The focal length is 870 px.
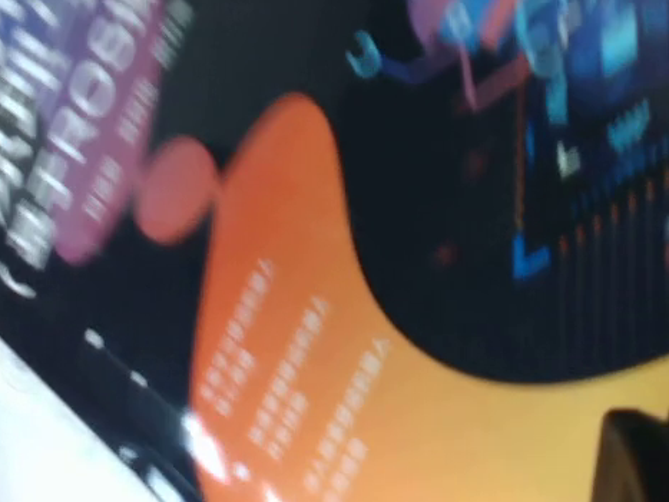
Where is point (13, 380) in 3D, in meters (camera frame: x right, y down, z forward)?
(-0.096, 0.039, 0.261)

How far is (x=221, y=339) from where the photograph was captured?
188 millimetres

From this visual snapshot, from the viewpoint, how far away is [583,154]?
15.3 cm

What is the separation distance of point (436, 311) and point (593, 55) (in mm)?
53

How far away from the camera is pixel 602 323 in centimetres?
14.8

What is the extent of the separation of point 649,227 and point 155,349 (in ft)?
0.362

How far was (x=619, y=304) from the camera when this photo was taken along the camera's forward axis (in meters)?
0.147

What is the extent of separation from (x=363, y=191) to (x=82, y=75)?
89mm

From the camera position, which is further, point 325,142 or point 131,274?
point 131,274

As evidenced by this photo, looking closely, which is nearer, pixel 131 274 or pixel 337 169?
pixel 337 169

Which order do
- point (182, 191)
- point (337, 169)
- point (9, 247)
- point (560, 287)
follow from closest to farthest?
1. point (560, 287)
2. point (337, 169)
3. point (182, 191)
4. point (9, 247)

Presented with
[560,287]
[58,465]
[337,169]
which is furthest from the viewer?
[58,465]

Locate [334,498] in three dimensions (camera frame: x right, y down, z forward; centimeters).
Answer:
(0.0, 4.8, 17.1)

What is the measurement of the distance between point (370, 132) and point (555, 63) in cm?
3.7

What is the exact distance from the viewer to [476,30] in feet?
0.540

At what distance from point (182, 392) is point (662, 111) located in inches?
4.50

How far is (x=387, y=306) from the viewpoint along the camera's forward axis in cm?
16.8

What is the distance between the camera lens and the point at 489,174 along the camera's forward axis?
0.525 ft

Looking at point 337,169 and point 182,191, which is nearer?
point 337,169

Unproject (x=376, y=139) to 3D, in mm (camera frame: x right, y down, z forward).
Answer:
(8, -22, 172)

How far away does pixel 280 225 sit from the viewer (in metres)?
0.182

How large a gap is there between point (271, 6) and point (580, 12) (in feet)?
0.217

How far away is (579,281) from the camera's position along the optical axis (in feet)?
0.494
